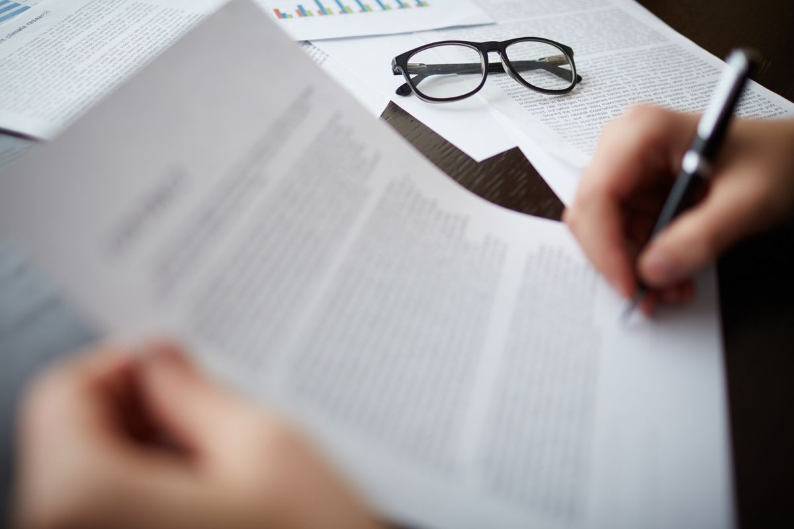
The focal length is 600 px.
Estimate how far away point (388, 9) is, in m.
0.489
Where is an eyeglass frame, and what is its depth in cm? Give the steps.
Location: (485, 67)
Endpoints: (392, 71), (574, 62)
Span in the image = √((574 − 392)² + (71 − 62)²) = 182 px
Physical span ≈ 13.1 cm
Distance from the camera = focal length × physical span / span in the image = 600 × 13.1 / 182 = 43.2 cm
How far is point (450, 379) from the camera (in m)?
0.260
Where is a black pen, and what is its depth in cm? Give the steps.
Location: (702, 147)
Endpoints: (623, 318), (747, 51)
Span in the image = √((747 − 623)² + (318 − 51)²) = 294 px
Physical span ≈ 12.9 cm
Distance from the camera = focal length × physical span / span in the image = 600 × 12.9 / 294 = 26.3 cm
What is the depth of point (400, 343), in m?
0.264
